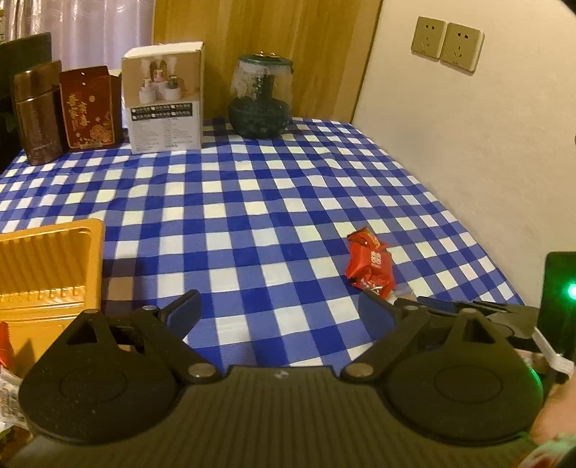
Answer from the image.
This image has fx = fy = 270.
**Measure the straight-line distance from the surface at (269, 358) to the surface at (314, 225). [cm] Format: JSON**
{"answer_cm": 18.5}

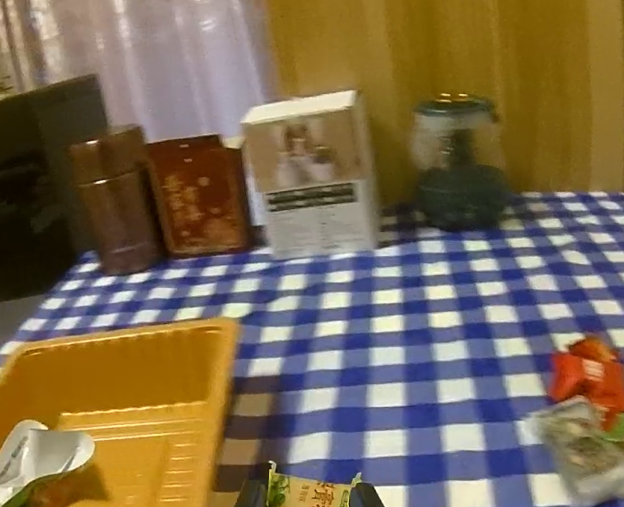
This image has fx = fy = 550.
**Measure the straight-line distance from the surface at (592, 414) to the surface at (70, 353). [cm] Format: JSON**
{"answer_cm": 42.0}

